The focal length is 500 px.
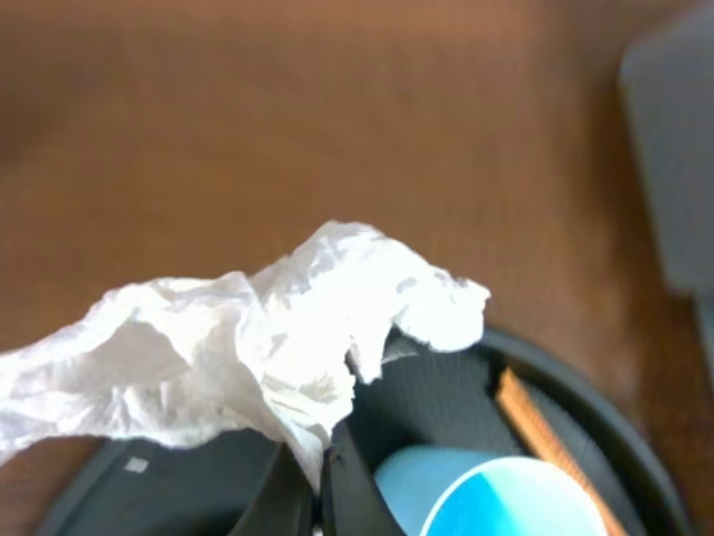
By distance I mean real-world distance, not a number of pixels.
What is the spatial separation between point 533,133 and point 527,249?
73 mm

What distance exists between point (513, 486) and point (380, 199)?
0.497 feet

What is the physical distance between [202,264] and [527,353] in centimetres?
17.2

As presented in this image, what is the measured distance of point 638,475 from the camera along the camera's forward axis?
0.273 metres

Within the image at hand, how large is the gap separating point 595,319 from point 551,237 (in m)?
0.055

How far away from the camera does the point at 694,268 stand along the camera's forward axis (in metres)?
0.307

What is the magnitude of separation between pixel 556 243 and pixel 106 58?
266 millimetres

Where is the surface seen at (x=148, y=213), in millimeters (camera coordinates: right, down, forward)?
(-102, -27, 235)

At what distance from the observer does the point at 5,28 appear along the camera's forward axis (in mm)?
230

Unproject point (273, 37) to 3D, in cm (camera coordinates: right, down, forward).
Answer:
(-4.6, -12.6, 26.9)

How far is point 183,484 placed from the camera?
0.710 feet

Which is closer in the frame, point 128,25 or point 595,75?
point 128,25

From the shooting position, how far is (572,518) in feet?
0.601

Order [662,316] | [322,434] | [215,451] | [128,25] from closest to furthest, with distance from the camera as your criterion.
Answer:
[322,434], [215,451], [128,25], [662,316]

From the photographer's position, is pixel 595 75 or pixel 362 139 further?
pixel 595 75

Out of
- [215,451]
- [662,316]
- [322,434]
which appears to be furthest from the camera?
[662,316]

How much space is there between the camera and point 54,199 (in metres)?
0.224

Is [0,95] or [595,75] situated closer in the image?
[0,95]

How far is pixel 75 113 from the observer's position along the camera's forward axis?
23.3 centimetres

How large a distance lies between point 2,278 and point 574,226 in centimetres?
30.6

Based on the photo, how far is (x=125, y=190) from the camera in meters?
0.234

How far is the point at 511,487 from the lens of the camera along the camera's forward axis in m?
0.203

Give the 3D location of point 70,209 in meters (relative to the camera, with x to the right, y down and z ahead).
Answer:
(-0.136, -0.027, 0.225)
